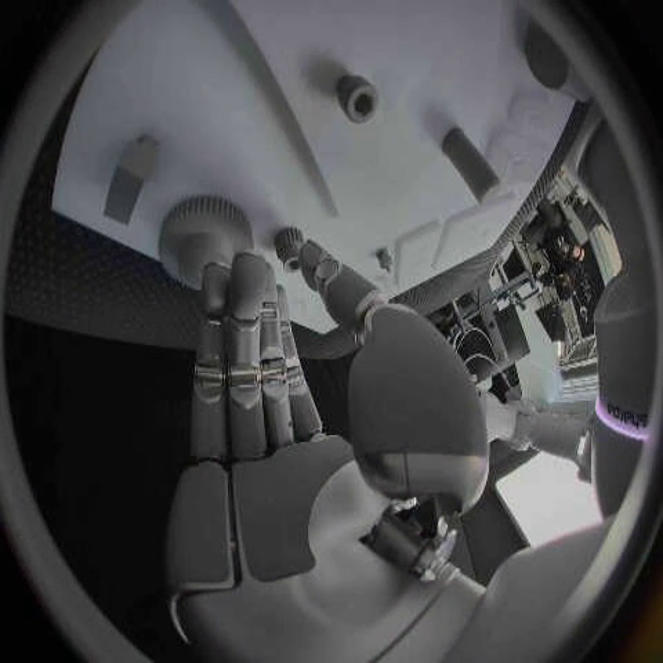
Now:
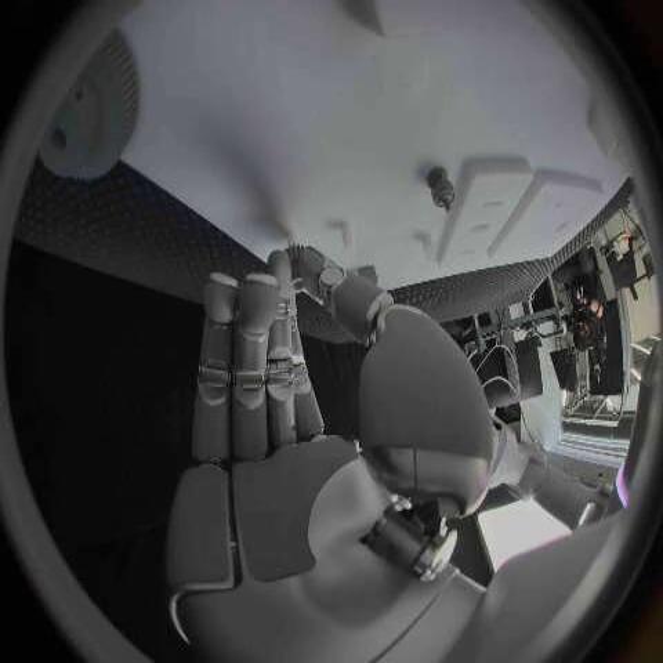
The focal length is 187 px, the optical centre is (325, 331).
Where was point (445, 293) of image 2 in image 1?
[412, 298]
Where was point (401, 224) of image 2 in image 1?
[365, 276]
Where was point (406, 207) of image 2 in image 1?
[367, 269]
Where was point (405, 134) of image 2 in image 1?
[359, 243]
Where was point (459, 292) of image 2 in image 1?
[423, 294]
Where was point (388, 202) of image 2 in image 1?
[356, 270]
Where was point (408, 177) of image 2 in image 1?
[364, 257]
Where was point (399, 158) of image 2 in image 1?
[358, 252]
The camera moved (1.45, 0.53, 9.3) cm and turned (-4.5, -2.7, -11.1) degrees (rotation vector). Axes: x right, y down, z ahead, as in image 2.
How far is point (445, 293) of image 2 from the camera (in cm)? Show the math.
In image 1: (412, 298)
Lens distortion: too large to triangulate
Depth ≈ 29.1 cm
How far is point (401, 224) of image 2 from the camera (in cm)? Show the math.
In image 1: (365, 276)
Lens distortion: too large to triangulate
Depth ≈ 12.9 cm
